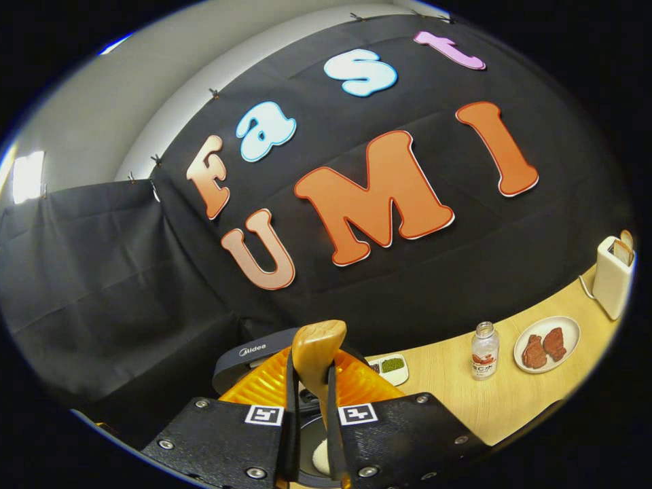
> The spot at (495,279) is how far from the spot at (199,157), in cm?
116.7 centimeters
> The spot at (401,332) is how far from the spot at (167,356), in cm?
84.9 centimeters
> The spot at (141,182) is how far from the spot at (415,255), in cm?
134.8 centimeters
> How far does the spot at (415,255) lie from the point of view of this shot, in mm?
554 millimeters
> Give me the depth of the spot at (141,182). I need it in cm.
83.0 centimeters
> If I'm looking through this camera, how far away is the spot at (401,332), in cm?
62.7 centimeters
